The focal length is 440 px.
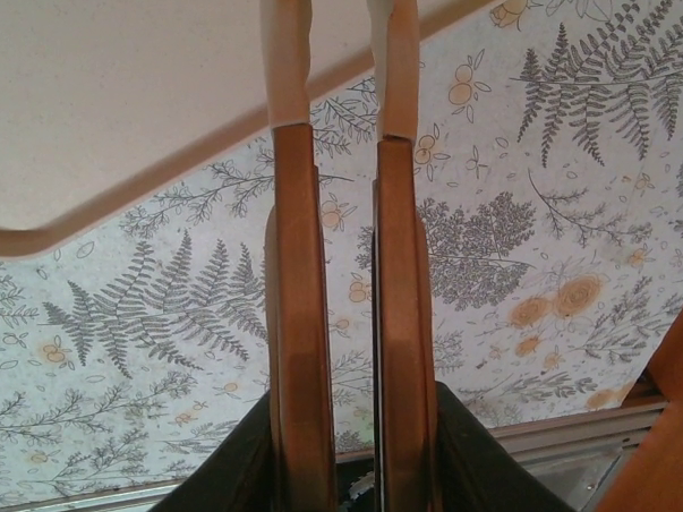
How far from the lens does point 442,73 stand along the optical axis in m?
0.219

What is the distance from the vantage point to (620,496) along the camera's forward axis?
0.523m

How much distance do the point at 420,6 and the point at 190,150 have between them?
124mm

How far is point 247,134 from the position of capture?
200mm

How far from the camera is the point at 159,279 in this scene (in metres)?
0.243

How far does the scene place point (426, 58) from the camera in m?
0.213

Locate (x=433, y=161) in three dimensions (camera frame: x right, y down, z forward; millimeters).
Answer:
(51, -52, 244)

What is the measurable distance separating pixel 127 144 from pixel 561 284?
29.7 centimetres

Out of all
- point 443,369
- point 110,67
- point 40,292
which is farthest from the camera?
point 443,369

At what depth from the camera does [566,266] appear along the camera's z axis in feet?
1.031

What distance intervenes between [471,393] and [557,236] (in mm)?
153

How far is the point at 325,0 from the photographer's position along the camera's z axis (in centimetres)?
18.8

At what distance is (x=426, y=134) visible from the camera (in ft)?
0.769

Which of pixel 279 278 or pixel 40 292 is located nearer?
pixel 279 278

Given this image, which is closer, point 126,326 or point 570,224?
point 126,326

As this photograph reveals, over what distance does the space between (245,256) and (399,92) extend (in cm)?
18.4

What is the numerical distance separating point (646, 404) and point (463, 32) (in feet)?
1.443

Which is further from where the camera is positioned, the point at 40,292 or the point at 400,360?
the point at 40,292

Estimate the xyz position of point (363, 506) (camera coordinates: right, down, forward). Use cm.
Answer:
(1.8, 20.8, 36.2)

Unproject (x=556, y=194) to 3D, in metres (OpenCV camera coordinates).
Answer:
(0.136, -0.039, 0.277)

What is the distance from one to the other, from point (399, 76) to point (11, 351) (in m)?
0.270

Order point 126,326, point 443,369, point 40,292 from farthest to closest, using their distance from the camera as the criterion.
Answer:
point 443,369
point 126,326
point 40,292

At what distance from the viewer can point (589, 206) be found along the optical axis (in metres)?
0.289
